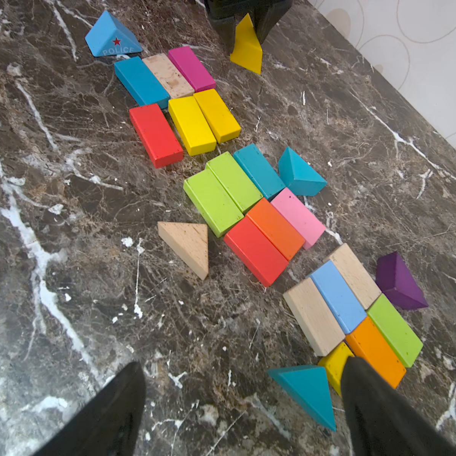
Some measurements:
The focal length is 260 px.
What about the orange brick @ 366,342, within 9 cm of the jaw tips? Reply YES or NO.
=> NO.
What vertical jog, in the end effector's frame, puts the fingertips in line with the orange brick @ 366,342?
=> 10.8 cm down.
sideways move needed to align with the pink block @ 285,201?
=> 4.0 cm to the right.
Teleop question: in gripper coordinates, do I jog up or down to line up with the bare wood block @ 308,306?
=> Down.
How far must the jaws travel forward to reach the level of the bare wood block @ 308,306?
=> ~11.7 cm.
